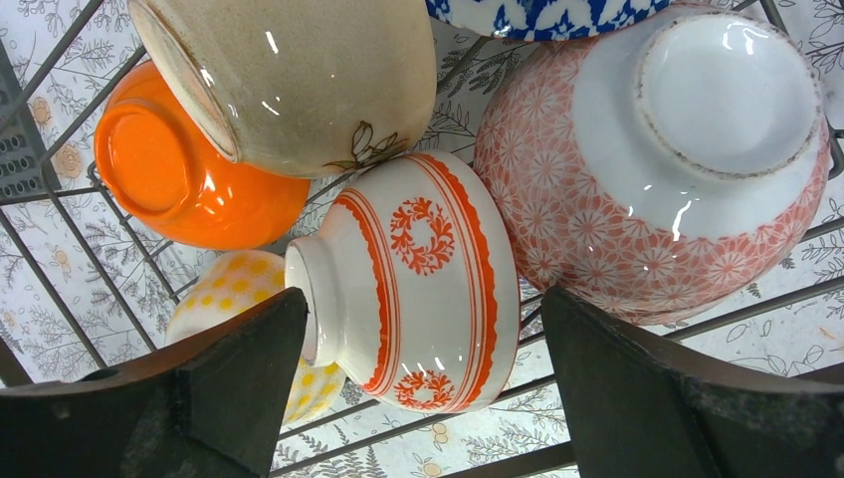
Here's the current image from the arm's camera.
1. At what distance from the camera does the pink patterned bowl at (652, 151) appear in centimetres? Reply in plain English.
The estimated depth of the pink patterned bowl at (652, 151) from the camera is 11.0 cm.
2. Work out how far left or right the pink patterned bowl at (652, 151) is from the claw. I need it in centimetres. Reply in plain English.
The off-center distance of the pink patterned bowl at (652, 151) from the gripper centerline is 5.9 cm to the right.
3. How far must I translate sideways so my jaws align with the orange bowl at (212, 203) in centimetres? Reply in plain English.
The side-to-side move that centers the gripper on the orange bowl at (212, 203) is 10.3 cm to the left.
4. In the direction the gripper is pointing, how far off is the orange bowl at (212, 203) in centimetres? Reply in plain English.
The axial distance from the jaws to the orange bowl at (212, 203) is 6.7 cm.
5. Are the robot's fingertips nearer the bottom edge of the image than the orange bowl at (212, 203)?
Yes.
